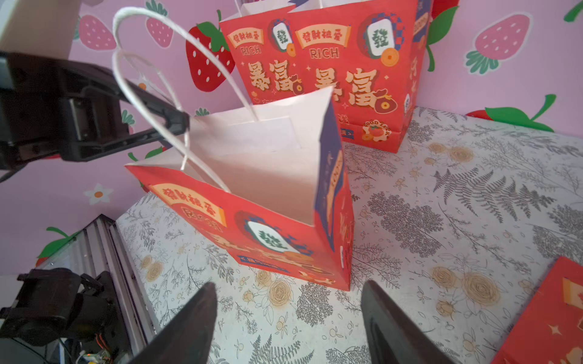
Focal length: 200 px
[request] Need to know if the spot at pixel (443, 321) is further from the camera than the spot at pixel (401, 350).
[reply] Yes
[request] Please report the distance between the lens and the spot at pixel (158, 226). In cm, please. Digits only.
[reply] 52
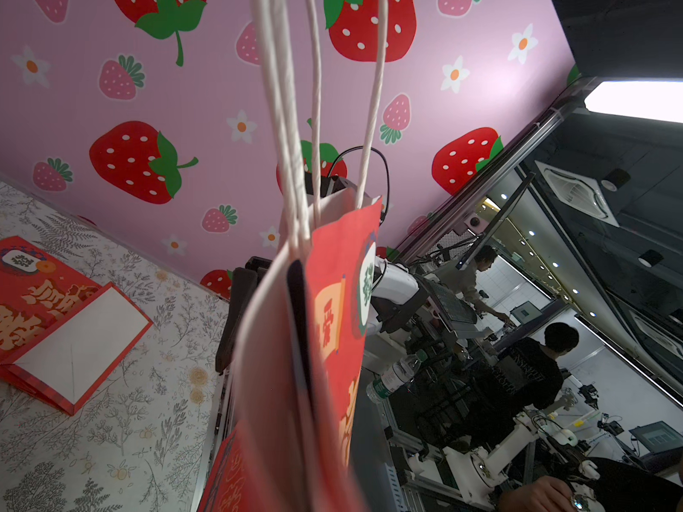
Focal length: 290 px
[request] Need to know if the spot at pixel (641, 86) is further from the camera than the spot at pixel (567, 53).
[reply] No
[request] Please report the distance between the lens and the spot at pixel (621, 91). In cm, please. Digits only.
[reply] 56
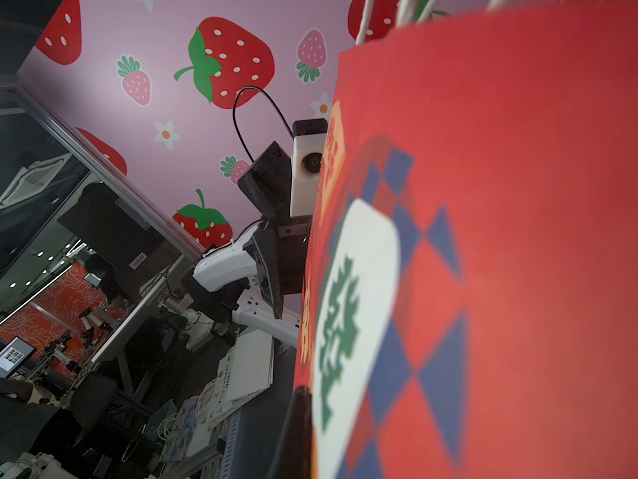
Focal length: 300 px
[request] Need to know if the spot at pixel (360, 1) is further from the camera than the spot at pixel (126, 260).
[reply] No
[request] Please report the distance between the lens and the spot at pixel (239, 386). In cm, please. Digits only.
[reply] 88
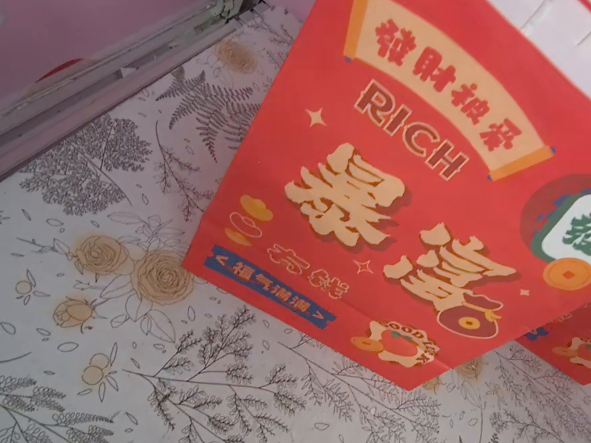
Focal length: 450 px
[request] Need to know if the spot at pixel (158, 49) is further from the camera than the spot at pixel (279, 195).
[reply] Yes
[request] Please report the distance between the lens and the spot at pixel (44, 254). In cm, please. Digits only.
[reply] 33
